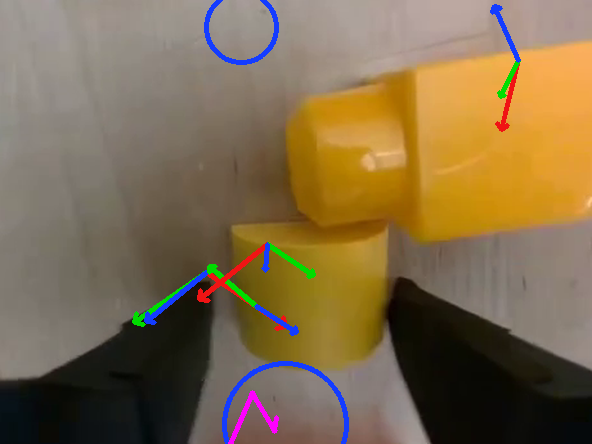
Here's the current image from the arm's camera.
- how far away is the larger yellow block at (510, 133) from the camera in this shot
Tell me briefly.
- 0.069 meters from the camera.
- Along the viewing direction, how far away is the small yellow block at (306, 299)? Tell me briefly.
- Depth: 0.083 meters.
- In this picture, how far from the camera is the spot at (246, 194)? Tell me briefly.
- Roughly 0.101 meters from the viewpoint.
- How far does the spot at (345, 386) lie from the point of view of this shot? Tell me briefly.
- Depth: 0.119 meters.
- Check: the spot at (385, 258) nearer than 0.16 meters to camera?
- yes
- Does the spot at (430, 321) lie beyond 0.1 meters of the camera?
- no
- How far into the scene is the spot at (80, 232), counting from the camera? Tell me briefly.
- Depth: 0.097 meters.
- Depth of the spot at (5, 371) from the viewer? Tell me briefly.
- Close to 0.104 meters.
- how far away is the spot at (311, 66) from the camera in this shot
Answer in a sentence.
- The camera is 0.095 meters from the spot at (311, 66).
